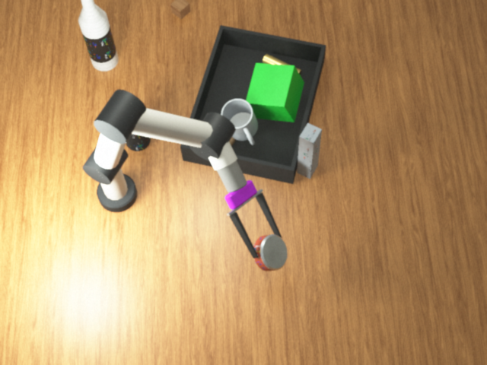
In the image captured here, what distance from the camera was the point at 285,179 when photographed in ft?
7.005

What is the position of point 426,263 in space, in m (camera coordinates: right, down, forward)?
(0.453, 0.201, 2.039)

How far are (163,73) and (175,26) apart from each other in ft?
0.537

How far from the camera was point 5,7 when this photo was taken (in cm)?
243.5

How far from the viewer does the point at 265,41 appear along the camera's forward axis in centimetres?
229.0

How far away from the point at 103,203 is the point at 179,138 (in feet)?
1.328

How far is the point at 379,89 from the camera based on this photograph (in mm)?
2273

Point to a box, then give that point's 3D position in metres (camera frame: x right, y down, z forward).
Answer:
(309, 150), at (0.162, -0.078, 2.026)

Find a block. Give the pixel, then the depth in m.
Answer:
[180,8], 2.367 m

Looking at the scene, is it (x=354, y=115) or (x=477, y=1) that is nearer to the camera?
(x=354, y=115)

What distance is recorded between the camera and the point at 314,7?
2405 millimetres

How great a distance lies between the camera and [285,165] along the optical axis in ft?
7.118

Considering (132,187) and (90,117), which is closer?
(132,187)

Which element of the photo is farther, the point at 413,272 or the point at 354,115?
the point at 354,115

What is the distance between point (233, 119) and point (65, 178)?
471mm

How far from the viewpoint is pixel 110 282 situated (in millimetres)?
2038

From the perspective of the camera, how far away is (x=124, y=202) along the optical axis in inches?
82.55

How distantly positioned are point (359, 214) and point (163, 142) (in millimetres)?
556

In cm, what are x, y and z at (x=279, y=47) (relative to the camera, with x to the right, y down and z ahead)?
(10.1, -37.7, 229.8)
